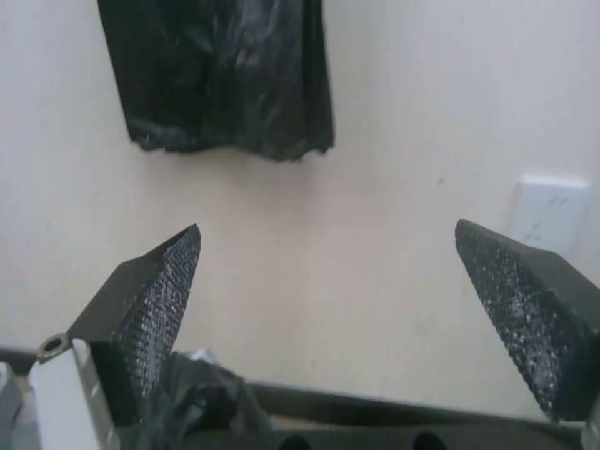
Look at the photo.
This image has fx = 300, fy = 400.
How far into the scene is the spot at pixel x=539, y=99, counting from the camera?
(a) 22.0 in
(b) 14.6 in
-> (b) 14.6 in
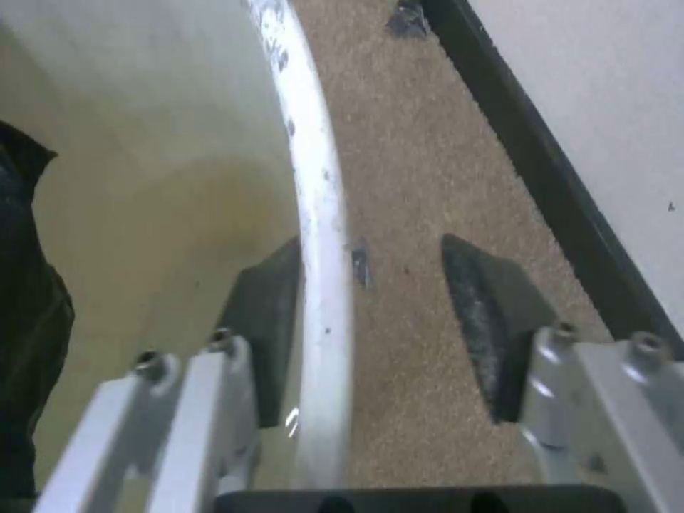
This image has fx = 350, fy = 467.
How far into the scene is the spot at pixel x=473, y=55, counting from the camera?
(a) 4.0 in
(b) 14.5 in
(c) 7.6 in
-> (b) 14.5 in
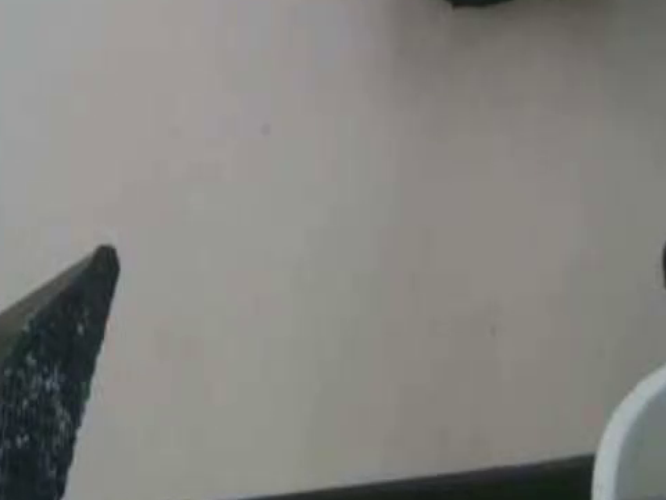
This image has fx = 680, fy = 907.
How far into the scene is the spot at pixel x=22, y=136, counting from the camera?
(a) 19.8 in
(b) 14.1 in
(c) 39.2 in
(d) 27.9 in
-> (a) 19.8 in
